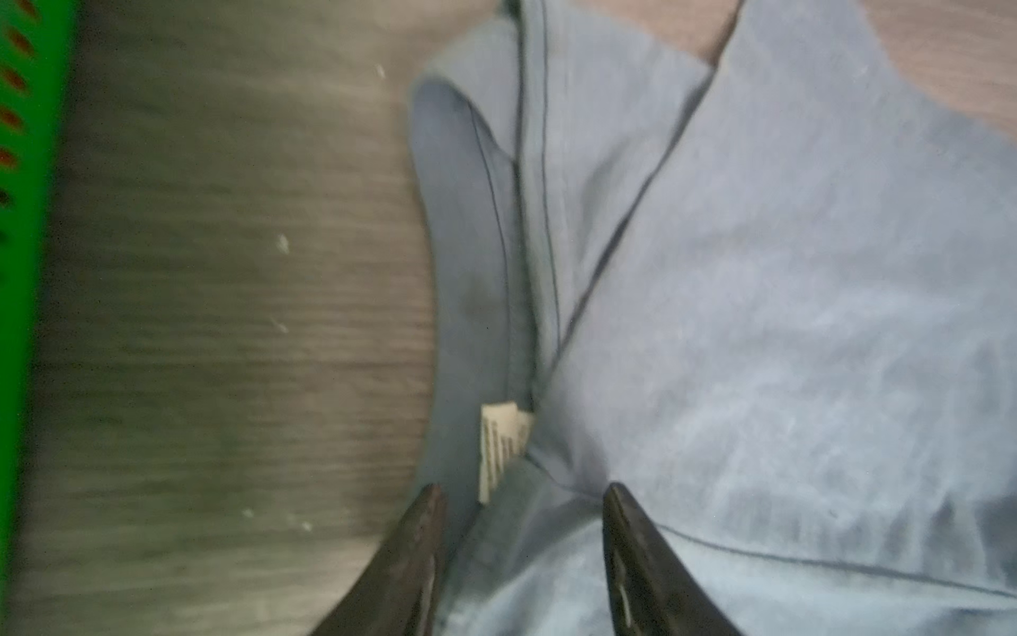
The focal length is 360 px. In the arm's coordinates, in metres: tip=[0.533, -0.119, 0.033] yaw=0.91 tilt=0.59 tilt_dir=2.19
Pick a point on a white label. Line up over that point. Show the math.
White label: pixel (506, 425)
Where the gripper would land: (510, 499)
Error right in the picture ≈ -0.001 m
Error up in the picture ≈ 0.019 m
Picture right, in the arm's axes = (cos(yaw), sin(yaw)) = (cos(0.91), sin(0.91)) = (0.614, 0.790)
Picture up, in the arm's axes = (-sin(yaw), cos(yaw)) = (-0.790, 0.614)
Move = error right * picture right + error up * picture up = -0.001 * (0.614, 0.790) + 0.019 * (-0.790, 0.614) = (-0.016, 0.011) m
Goal = tip + move = (0.533, -0.119) + (-0.016, 0.011) = (0.517, -0.108) m
Length of the move = sqrt((-0.016)^2 + 0.011^2) = 0.019 m
Lined up to begin with (within 0.02 m)? 0.019 < 0.02, so yes
